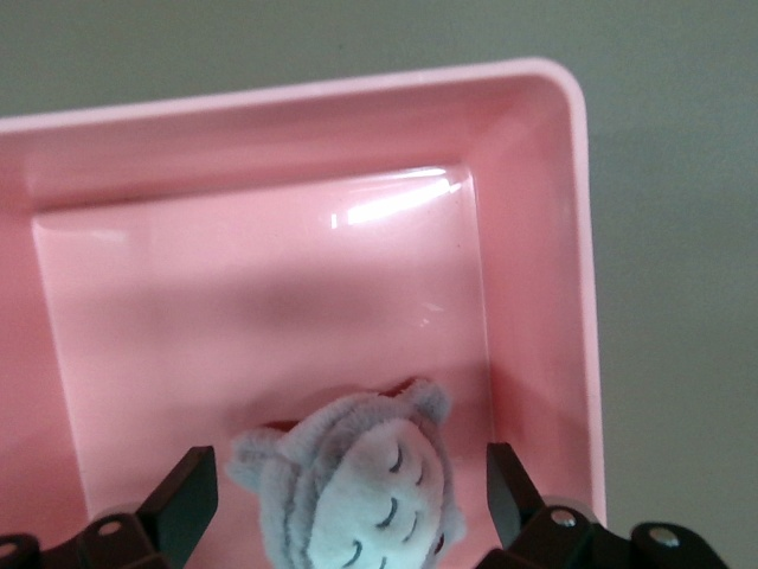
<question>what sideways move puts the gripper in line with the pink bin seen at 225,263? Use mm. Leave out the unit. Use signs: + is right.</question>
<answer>-65</answer>
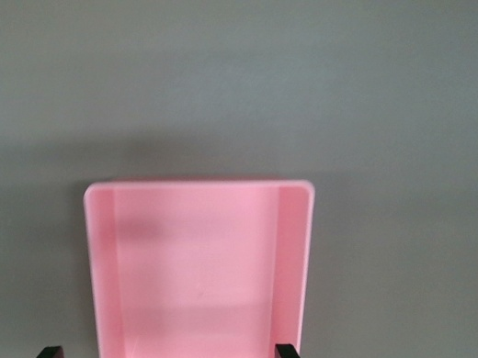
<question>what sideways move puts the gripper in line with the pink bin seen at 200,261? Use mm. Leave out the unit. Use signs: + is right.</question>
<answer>24</answer>
